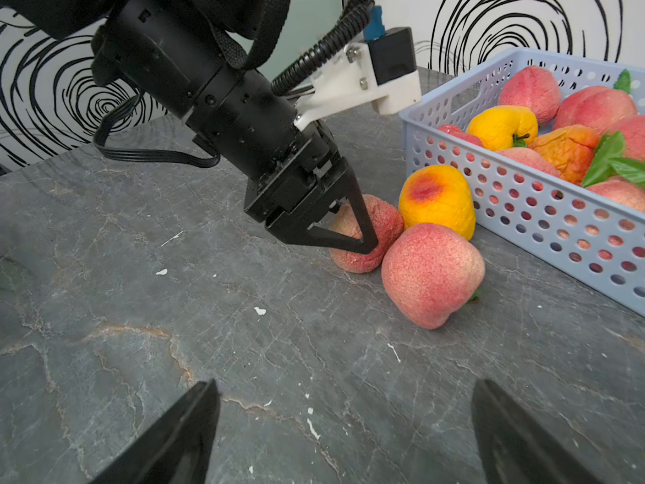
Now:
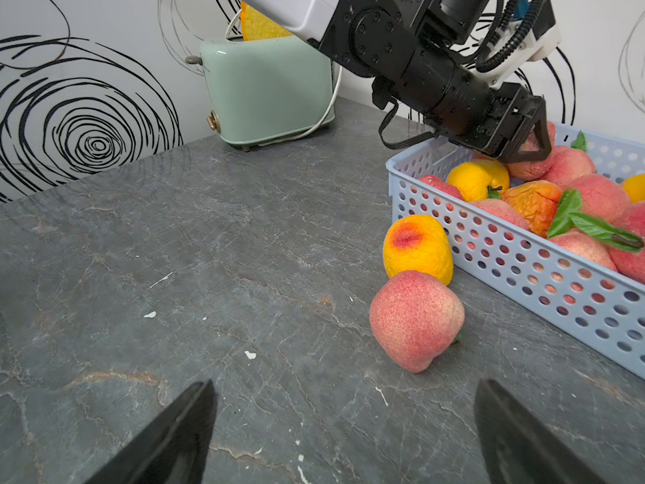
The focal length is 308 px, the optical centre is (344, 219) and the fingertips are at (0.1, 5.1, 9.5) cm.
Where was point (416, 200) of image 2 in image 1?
[433, 151]
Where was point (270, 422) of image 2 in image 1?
[279, 376]
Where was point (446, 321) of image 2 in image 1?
[463, 275]
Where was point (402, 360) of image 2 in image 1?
[415, 316]
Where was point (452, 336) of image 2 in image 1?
[471, 291]
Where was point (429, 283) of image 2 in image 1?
[446, 236]
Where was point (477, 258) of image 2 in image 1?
[499, 213]
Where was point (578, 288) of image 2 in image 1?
[616, 241]
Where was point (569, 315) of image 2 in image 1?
[603, 272]
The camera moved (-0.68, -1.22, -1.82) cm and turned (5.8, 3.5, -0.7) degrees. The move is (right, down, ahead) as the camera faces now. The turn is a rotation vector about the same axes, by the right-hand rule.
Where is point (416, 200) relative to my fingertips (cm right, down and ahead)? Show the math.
Same point in image 1: (433, 151)
Lens distortion: small, but non-square pixels can throw off triangulation
Estimated depth ≈ 33.5 cm
Right of the camera = (x − centre x) × depth ÷ focal length = (416 − 344) × 33.5 ÷ 308 = 7.8 cm
Down from the camera = (y − centre y) × depth ÷ focal length = (200 − 219) × 33.5 ÷ 308 = -2.1 cm
From the fingertips = (right, down, depth) − fingertips = (7.8, -2.1, 33.5) − (0.1, 5.1, 9.5) = (7.7, -7.2, 24.0) cm
Is that point where the fingertips would close? no
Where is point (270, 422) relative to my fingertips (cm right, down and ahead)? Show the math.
Same point in image 1: (279, 376)
Lens distortion: small, but non-square pixels can throw off triangulation
Estimated depth ≈ 22.9 cm
Right of the camera ≈ -5.6 cm
Down from the camera ≈ 14.1 cm
From the fingertips = (right, down, depth) − fingertips = (-5.6, 14.1, 22.9) − (0.1, 5.1, 9.5) = (-5.7, 9.0, 13.4) cm
Is that point where the fingertips would close? no
